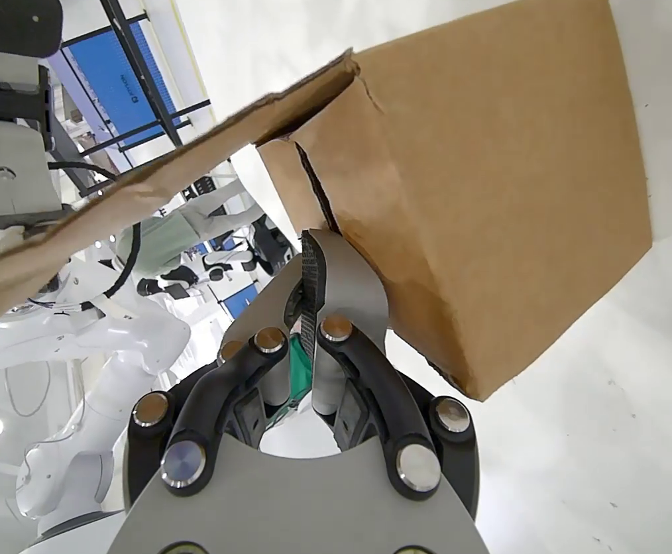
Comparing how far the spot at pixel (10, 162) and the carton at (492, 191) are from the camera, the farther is the spot at pixel (10, 162).
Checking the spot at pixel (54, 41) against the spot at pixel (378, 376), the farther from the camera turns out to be the spot at pixel (54, 41).
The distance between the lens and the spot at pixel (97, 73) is 2383 mm.
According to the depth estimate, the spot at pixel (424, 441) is 65 mm from the camera.
